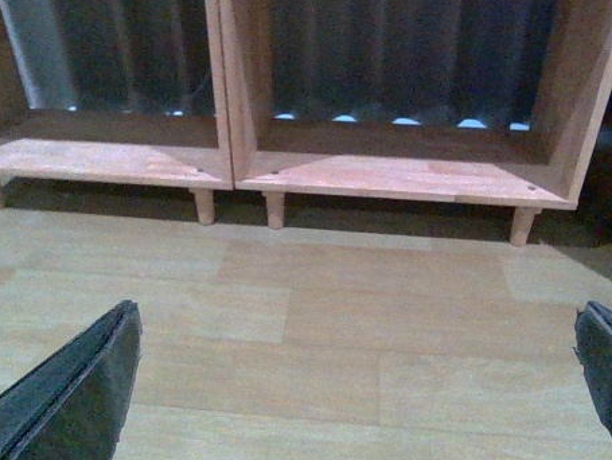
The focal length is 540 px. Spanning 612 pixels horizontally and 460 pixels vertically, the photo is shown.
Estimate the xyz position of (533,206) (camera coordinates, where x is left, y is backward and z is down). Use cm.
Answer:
(-39.2, -91.5, -4.1)

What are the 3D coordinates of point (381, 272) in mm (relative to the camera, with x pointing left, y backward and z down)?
(-133, -948, 74)

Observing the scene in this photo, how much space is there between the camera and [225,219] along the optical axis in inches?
42.19

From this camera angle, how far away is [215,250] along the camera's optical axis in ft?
3.275

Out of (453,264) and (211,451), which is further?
(453,264)

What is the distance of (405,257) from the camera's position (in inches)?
38.49

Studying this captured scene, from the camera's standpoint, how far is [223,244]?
3.322ft

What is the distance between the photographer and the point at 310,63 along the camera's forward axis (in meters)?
1.113

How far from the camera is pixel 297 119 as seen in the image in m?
1.185

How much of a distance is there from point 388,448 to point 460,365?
0.576 ft

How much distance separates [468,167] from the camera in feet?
3.348

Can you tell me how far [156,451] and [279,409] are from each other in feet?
0.528

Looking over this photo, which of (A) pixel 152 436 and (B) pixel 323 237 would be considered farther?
(B) pixel 323 237

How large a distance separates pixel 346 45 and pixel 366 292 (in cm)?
51.6

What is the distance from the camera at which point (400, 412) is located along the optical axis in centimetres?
72.3

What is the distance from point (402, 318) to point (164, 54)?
738 mm

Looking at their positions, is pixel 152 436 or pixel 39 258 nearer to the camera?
pixel 152 436

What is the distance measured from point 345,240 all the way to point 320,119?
1.045 feet

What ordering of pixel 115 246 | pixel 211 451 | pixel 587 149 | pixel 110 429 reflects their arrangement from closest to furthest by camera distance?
pixel 110 429 → pixel 211 451 → pixel 587 149 → pixel 115 246

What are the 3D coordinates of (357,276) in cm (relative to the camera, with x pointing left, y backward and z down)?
(-8.9, -93.8, 8.0)

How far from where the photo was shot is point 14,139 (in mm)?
1121

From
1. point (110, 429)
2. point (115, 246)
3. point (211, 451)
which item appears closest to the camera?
point (110, 429)

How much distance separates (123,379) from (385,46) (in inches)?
42.48
